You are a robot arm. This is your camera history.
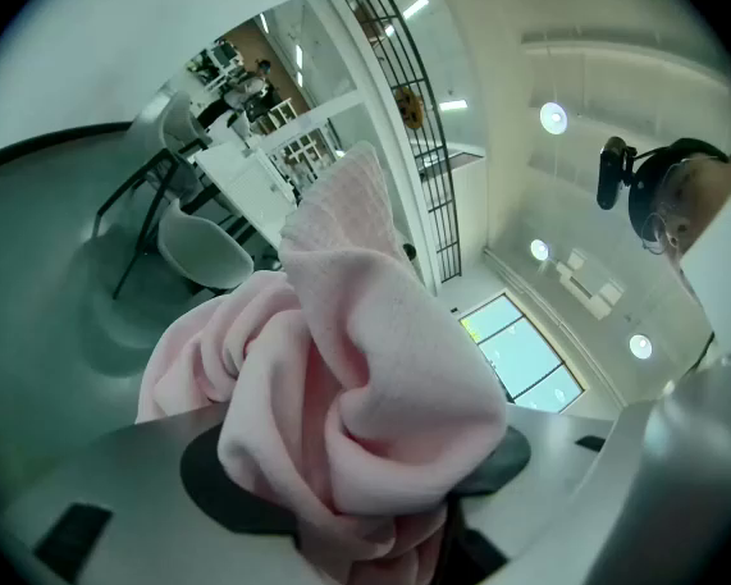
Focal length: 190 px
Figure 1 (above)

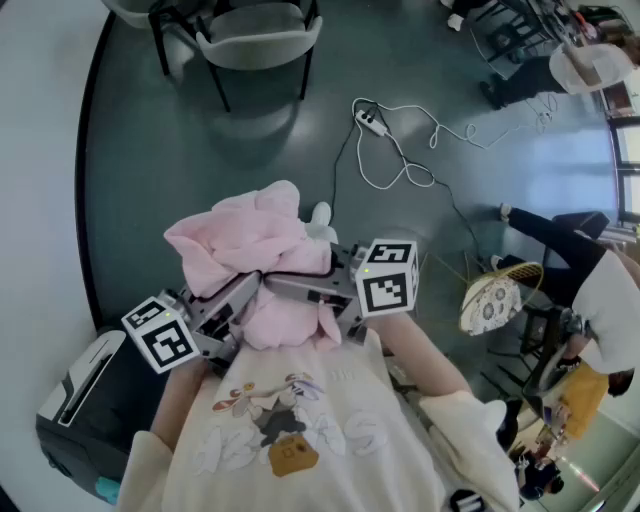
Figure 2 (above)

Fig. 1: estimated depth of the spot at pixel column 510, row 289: 4.98 m
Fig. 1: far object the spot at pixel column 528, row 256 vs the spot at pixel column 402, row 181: the spot at pixel column 528, row 256
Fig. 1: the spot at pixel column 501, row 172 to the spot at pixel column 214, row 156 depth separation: 3.09 m
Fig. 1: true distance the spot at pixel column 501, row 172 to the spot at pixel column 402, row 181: 2.83 m
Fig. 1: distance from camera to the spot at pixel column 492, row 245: 5.36 m
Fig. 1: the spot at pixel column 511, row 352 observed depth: 4.27 m
